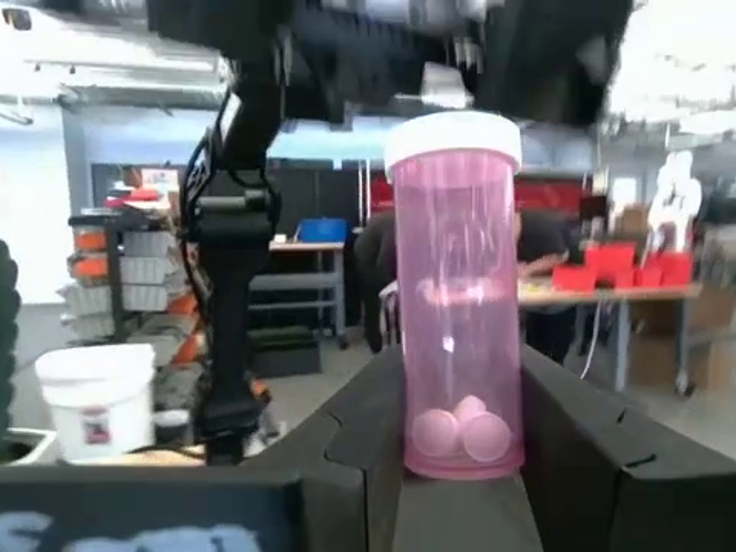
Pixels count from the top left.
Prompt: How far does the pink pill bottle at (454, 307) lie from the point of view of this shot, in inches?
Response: 3.5

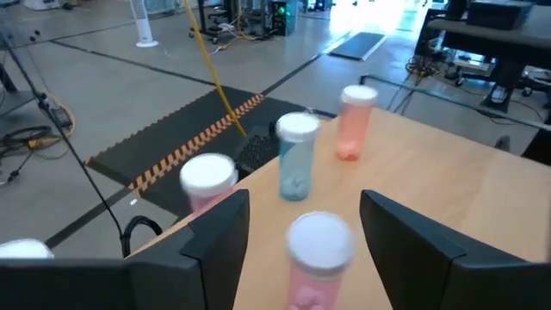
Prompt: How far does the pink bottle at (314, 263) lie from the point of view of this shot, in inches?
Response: 4.0

